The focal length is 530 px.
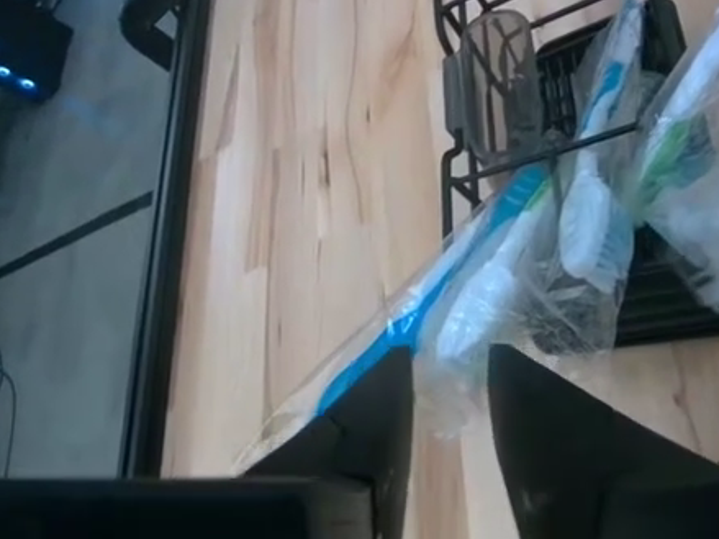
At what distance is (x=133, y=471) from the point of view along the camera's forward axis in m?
0.367

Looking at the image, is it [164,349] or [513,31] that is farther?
[164,349]

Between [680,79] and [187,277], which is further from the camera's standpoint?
[187,277]

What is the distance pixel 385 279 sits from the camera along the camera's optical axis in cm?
30.2

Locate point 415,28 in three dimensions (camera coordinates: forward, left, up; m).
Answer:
(0.346, -0.037, 0.159)

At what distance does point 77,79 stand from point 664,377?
142.42 inches

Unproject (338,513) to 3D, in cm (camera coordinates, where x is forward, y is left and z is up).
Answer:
(3.9, 0.1, -1.8)

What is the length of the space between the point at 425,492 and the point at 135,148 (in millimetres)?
2564

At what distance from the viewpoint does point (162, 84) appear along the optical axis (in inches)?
99.16

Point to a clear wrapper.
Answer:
(444, 287)

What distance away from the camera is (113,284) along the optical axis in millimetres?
2253

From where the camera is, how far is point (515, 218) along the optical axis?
0.462 feet

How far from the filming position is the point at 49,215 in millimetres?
2830

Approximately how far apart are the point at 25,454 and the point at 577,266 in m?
2.698

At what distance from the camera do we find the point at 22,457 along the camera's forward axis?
2.297 metres

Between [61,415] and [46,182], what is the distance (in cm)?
139.2

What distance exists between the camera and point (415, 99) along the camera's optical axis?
12.91 inches

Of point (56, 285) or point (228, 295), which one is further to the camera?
point (56, 285)

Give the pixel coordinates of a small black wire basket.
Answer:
(456,148)
